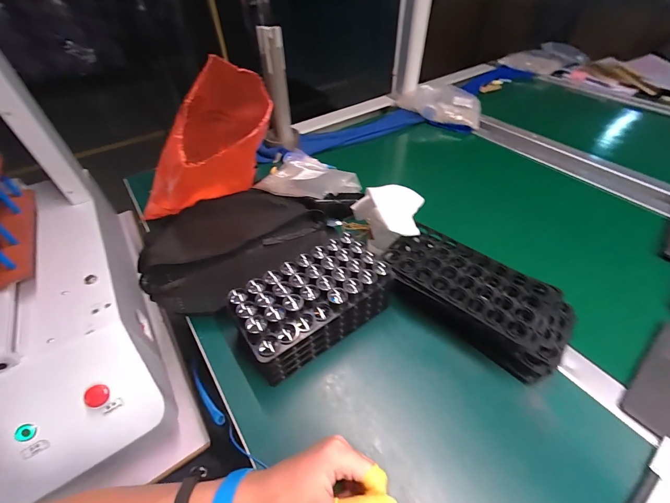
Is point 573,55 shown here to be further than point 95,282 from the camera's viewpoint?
Yes

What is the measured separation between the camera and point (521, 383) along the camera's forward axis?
371mm

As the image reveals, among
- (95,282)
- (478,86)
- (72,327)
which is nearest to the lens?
(72,327)

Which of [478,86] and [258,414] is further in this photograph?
[478,86]

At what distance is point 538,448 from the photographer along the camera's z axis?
0.333 metres

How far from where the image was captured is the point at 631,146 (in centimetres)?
169.9

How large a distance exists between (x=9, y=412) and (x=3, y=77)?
53.3 cm

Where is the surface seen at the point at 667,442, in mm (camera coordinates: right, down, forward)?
(343, 197, 318)

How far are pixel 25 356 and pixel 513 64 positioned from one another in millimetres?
1495

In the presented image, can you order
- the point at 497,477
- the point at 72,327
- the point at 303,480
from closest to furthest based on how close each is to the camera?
1. the point at 303,480
2. the point at 497,477
3. the point at 72,327

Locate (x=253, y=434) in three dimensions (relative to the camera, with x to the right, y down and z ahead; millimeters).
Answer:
(-92, 208, 349)

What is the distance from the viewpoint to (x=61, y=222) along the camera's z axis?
64.8 centimetres

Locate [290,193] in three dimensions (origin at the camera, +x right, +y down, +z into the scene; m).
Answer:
(-0.087, -0.113, 0.602)

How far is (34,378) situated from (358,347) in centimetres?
44.3

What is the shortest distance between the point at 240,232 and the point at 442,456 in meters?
0.425

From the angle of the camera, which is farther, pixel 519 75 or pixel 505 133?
pixel 519 75

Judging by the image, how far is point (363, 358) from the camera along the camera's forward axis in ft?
1.381

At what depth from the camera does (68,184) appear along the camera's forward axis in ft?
2.105

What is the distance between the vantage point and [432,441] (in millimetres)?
366

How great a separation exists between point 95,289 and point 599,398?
72.3 cm

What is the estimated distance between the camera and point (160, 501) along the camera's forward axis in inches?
11.24

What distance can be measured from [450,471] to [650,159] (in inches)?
86.46

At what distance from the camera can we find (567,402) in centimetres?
35.3
